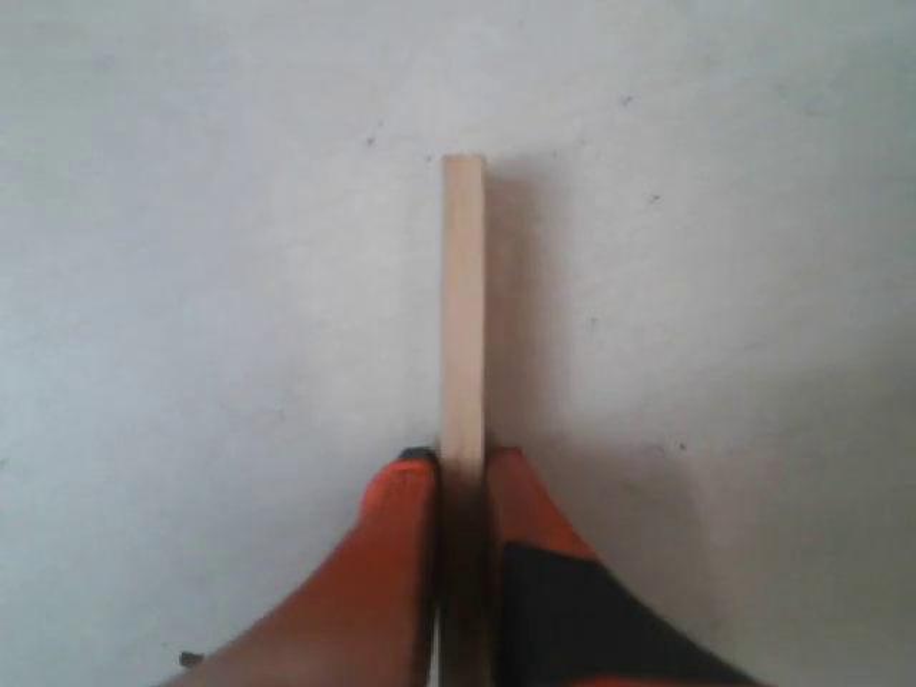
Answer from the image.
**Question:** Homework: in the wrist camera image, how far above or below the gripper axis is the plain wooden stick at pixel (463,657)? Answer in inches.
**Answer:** Down 0.3 inches

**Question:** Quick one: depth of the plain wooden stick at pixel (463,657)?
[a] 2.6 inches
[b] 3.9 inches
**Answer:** b

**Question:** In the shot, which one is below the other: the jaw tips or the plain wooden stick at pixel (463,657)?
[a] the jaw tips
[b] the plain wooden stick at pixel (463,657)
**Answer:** b

